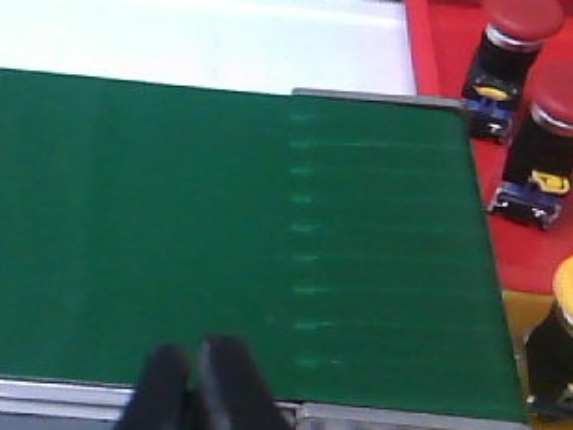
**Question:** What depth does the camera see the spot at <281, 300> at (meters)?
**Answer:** 0.331

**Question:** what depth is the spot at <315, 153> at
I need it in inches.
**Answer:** 14.9

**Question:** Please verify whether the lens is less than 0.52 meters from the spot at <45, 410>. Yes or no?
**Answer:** Yes.

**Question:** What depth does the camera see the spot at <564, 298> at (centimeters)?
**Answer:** 34.2

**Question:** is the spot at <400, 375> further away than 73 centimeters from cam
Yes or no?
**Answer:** No.

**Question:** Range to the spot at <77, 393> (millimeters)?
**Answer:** 299

